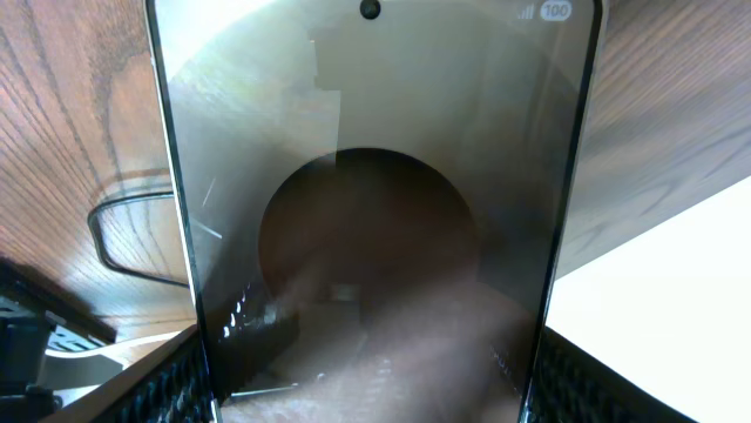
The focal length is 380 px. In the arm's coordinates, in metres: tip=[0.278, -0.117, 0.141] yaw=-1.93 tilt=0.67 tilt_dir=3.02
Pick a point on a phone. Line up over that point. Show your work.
Phone: at (373, 118)
Spot straight below the gripper: (374, 347)
Offset right in the picture ≈ 0.006 m
Offset up in the picture ≈ 0.045 m
Picture right, in the arm's axes = (cos(yaw), sin(yaw)) = (cos(-1.93), sin(-1.93)) = (-0.352, -0.936)
Picture up, in the arm's axes = (-sin(yaw), cos(yaw)) = (0.936, -0.352)
Move = offset right * picture right + offset up * picture up = 0.006 * (-0.352, -0.936) + 0.045 * (0.936, -0.352) = (0.040, -0.021) m
New position = tip + move = (0.278, -0.117) + (0.040, -0.021) = (0.318, -0.138) m
Length of the move = sqrt(0.040^2 + (-0.021)^2) = 0.045 m
Lined up before the move (within 0.02 m)? 0.045 >= 0.02, so no
